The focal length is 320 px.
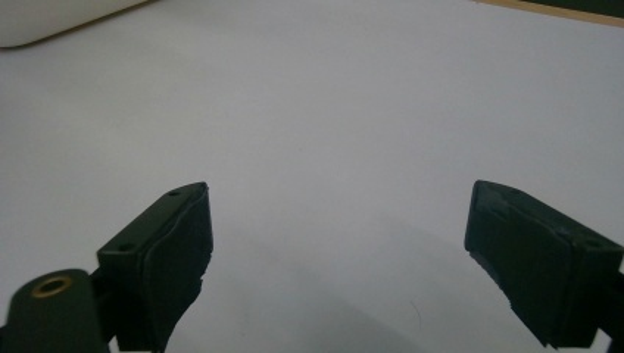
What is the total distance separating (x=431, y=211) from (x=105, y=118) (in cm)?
21.3

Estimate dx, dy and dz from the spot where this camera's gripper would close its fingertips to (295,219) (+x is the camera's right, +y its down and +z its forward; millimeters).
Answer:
(-17, 15, 46)

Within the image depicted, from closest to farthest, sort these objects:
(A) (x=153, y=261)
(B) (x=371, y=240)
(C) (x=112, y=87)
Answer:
(A) (x=153, y=261) < (B) (x=371, y=240) < (C) (x=112, y=87)

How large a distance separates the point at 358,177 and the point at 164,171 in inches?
4.29

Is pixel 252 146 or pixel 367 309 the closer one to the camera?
pixel 367 309

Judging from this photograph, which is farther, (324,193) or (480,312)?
(324,193)

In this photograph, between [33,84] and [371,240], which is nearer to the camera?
[371,240]

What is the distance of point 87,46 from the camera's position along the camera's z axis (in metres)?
0.284

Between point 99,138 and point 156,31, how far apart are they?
0.158 m

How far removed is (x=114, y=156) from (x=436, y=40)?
28.2cm

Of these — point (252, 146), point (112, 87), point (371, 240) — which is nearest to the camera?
point (371, 240)

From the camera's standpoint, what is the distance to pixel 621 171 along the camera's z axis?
18.4 centimetres

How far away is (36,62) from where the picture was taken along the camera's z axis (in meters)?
0.263

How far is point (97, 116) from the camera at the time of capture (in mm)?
213

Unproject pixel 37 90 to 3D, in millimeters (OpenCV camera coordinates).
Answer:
(-202, -63, 235)

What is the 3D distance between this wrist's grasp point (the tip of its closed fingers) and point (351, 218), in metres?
0.050

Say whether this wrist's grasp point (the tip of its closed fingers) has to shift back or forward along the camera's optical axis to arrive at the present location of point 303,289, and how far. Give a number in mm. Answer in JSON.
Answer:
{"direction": "forward", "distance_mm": 22}

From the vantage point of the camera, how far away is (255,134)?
202mm

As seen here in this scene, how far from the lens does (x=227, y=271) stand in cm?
13.9

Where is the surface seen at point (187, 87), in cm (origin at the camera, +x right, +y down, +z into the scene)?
(-9.2, -6.6, 23.8)

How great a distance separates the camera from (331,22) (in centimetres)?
32.0

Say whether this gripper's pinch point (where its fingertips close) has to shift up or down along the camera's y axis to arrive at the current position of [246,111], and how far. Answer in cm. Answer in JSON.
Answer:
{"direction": "up", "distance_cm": 5.1}

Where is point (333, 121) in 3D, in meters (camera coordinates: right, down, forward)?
(0.014, -0.036, 0.211)

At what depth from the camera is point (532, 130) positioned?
20.9cm

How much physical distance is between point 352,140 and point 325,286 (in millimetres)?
95

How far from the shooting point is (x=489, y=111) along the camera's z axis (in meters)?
0.222

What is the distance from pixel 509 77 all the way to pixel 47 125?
337mm
